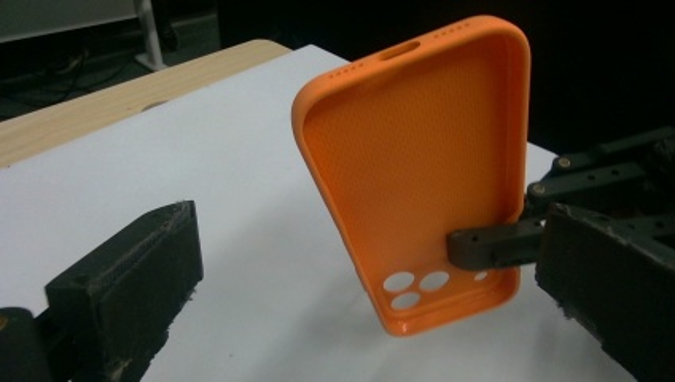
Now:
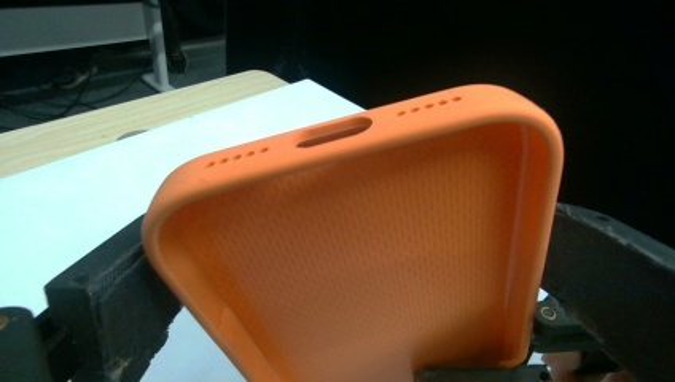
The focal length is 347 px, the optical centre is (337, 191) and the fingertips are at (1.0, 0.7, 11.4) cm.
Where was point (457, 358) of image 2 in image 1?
[475, 222]
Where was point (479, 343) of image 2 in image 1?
[489, 208]
